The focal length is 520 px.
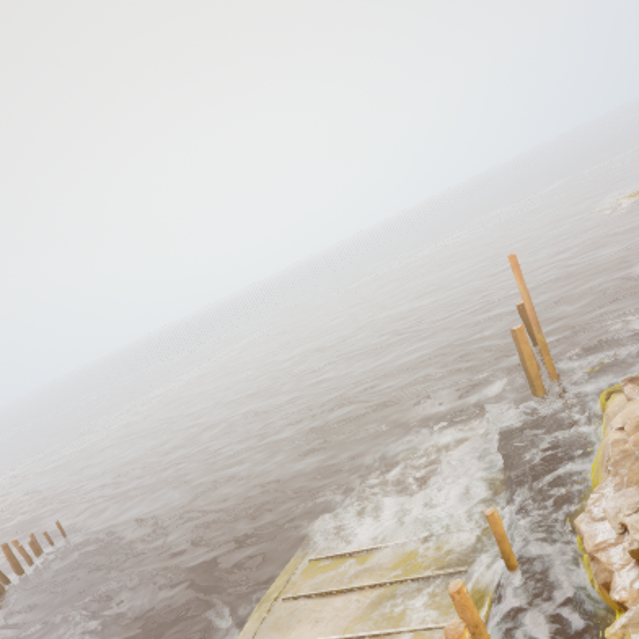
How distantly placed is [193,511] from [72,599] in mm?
6189

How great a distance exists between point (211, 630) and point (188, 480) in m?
17.3

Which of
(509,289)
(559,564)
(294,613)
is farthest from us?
(509,289)

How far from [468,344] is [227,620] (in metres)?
20.7

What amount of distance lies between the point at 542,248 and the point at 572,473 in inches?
1509

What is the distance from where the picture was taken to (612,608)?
8759 millimetres

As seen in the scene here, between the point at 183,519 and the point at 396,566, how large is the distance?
16957 mm

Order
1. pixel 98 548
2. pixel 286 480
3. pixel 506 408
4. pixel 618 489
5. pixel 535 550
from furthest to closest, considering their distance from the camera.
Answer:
1. pixel 98 548
2. pixel 286 480
3. pixel 506 408
4. pixel 535 550
5. pixel 618 489

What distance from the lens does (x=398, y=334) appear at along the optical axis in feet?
141

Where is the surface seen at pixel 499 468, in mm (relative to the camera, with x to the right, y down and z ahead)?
(6080, 5039, 16515)

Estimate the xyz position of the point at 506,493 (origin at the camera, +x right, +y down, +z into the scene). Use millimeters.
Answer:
(5356, 4985, 13979)

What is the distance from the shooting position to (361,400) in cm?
3141

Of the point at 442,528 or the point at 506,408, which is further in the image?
the point at 506,408

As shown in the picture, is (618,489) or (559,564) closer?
(618,489)

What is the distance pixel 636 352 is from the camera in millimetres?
19524

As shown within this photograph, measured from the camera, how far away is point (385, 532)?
15277mm

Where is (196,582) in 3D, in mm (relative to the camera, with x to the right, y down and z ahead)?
(-4563, 10092, 19972)

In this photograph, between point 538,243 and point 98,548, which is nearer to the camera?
point 98,548

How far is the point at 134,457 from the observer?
47659mm

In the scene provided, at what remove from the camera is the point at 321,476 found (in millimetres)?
23548

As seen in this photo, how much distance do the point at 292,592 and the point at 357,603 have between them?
2681 millimetres

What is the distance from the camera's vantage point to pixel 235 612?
16830mm

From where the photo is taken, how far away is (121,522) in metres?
31.8
